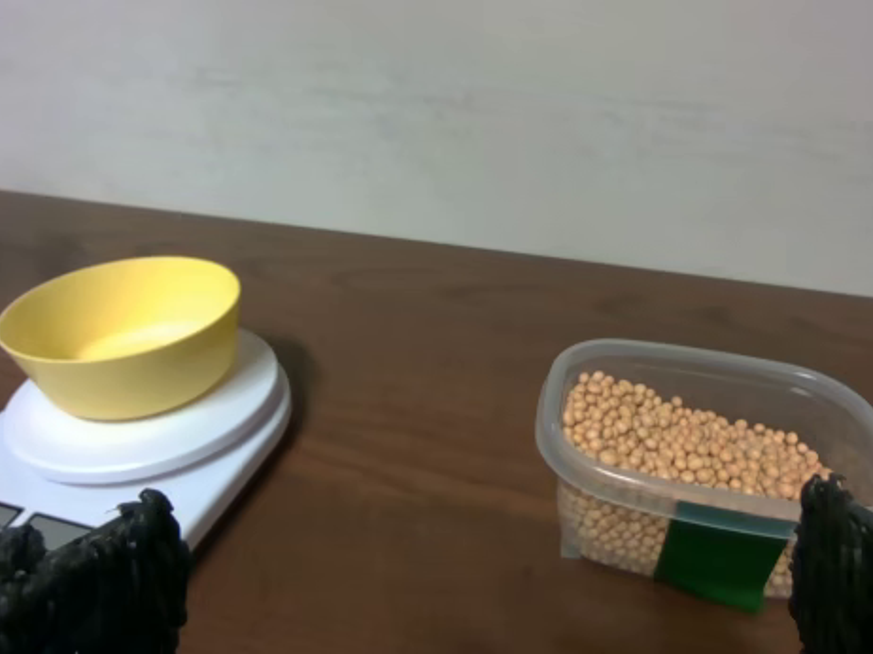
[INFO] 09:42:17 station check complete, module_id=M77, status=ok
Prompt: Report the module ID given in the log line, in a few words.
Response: M77

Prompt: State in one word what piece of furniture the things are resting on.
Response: Table

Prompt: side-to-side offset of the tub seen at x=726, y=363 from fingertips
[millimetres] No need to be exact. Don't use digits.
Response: Right one hundred thirty-four millimetres.

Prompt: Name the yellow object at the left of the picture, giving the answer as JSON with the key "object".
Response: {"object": "bowl"}

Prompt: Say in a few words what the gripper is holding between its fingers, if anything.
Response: Nothing, it's open

